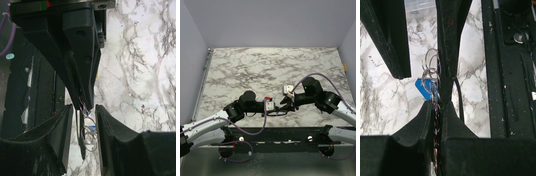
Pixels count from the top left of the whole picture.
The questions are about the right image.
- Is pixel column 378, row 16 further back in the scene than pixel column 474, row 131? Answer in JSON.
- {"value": false}
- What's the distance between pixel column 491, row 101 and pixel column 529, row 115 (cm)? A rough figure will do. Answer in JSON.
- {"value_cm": 7}
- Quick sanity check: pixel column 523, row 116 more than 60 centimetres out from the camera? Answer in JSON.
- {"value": false}
